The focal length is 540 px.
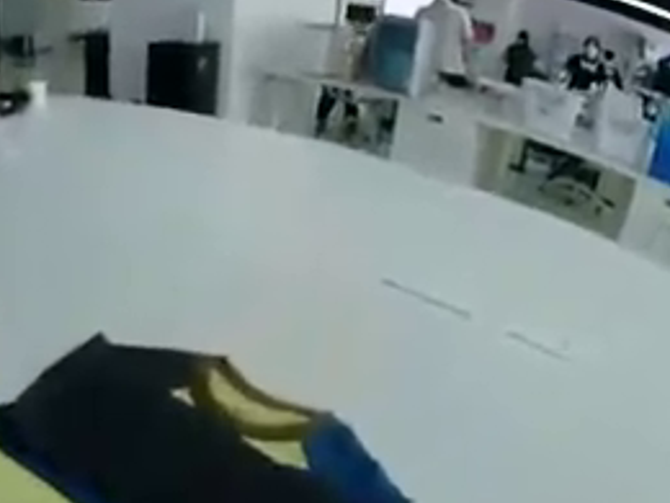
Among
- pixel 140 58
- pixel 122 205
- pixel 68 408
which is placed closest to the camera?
pixel 68 408

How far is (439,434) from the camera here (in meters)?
0.47

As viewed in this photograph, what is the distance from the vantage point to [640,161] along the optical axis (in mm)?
2284

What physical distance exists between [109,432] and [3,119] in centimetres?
142.5

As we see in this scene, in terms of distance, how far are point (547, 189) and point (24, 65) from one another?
605.9 centimetres

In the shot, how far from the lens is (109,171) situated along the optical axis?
1015 mm

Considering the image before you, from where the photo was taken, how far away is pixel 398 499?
39.2 cm

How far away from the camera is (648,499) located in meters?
0.43

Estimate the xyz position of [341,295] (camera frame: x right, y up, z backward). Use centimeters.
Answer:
(0.8, -5.4, -68.1)

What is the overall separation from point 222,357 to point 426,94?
2391 mm

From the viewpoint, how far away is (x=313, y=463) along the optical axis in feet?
1.36

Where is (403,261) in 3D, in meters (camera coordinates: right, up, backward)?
(0.100, -0.014, -0.805)

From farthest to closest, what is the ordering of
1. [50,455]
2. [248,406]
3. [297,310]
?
[297,310] > [248,406] > [50,455]

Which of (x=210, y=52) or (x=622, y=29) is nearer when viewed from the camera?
(x=210, y=52)

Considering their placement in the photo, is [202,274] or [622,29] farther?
[622,29]

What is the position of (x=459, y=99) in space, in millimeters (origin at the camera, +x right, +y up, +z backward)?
(659, 817, -2767)

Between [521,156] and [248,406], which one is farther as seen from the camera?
[521,156]

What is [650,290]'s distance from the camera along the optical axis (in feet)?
2.98

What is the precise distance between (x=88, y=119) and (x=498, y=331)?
1.26m

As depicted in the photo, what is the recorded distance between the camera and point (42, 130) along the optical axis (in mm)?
1312

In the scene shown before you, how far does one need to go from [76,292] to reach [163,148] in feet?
2.18

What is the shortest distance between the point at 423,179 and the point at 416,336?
663 millimetres

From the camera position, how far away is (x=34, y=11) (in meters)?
5.71
